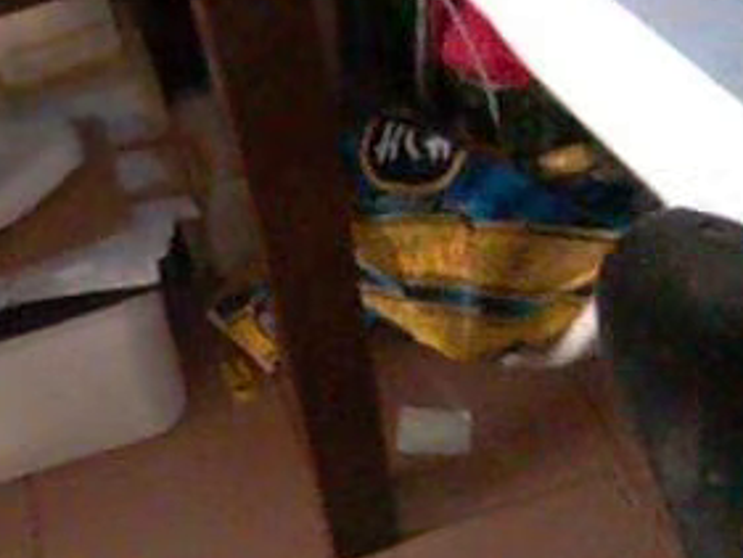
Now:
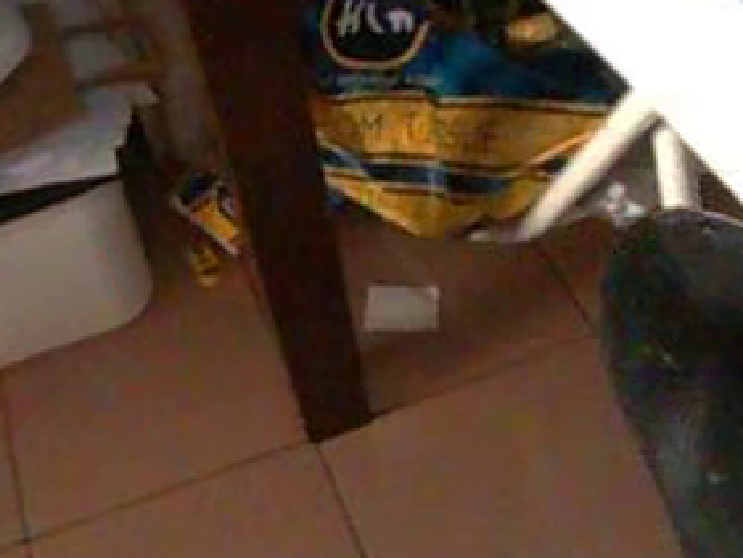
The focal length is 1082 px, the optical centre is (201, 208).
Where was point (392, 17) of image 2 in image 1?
[430, 144]
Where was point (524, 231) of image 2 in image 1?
[557, 356]
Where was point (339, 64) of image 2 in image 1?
[377, 187]
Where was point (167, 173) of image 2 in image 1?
[207, 287]
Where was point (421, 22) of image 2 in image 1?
[458, 150]
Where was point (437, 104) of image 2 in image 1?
[472, 228]
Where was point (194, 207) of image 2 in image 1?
[231, 322]
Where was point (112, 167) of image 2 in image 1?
[152, 278]
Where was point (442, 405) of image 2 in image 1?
[472, 531]
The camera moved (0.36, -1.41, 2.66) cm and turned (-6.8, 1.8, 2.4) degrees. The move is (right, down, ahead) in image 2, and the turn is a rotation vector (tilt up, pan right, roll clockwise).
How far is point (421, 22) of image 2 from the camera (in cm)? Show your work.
In image 1: (458, 150)
Lens distortion: small
Without the rotation = (458, 150) rotated by (6.8, -1.8, -2.4) degrees = (420, 11)
Disparity in y = 11 − 22 = -11 px
Pixels from centre = 11 − 208 = -197 px
Depth = (focal length × move down − pixels from centre × move ahead) ÷ disparity = (1082 × (-1.41) − (-197) × 2.66) ÷ (-11) = (-1525.62 − (-524.02)) ÷ (-11) = -1001.6 ÷ (-11) = 91.1 cm
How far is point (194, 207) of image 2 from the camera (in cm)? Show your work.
In image 1: (231, 322)
Lens distortion: small
Without the rotation = (231, 322) rotated by (6.8, -1.8, -2.4) degrees = (199, 193)
Disparity in y = 193 − 207 = -14 px
Pixels from centre = 193 − 208 = -15 px
Depth = (focal length × move down − pixels from centre × move ahead) ÷ disparity = (1082 × (-1.41) − (-15) × 2.66) ÷ (-14) = (-1525.62 − (-39.9)) ÷ (-14) = -1485.72 ÷ (-14) = 106.1 cm
